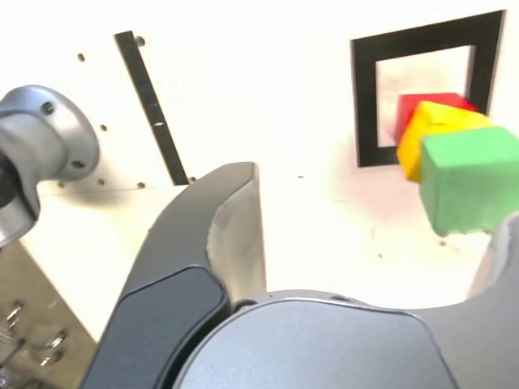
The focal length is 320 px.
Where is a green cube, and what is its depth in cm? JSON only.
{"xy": [469, 185], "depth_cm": 15.0}
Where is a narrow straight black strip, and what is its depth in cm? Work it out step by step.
Pixel: (125, 40)
Edge pixels: (122, 32), (180, 184)
Size in the image = √((180 - 122)² + (184 - 32)²) = 163 px
Physical size ≈ 14.8 cm
Depth = focal length × physical size / size in the image = 320 × 14.8 / 163 = 29.1 cm
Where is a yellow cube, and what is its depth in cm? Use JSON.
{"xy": [433, 117], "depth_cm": 18.0}
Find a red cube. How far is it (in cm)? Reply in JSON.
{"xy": [408, 101], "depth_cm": 23.2}
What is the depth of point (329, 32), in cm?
23.3
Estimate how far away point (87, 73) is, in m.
0.292
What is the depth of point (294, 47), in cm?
24.3
